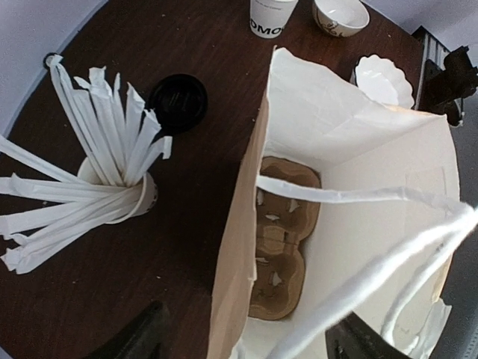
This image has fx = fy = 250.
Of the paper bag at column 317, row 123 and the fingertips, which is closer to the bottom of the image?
the fingertips
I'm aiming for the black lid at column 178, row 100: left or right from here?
left
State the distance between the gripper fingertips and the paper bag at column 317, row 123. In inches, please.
about 5.7 in
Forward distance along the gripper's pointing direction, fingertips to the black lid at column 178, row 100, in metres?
about 0.320 m
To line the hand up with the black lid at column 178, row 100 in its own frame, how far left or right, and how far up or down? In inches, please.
left 4.3 in and up 2.3 in
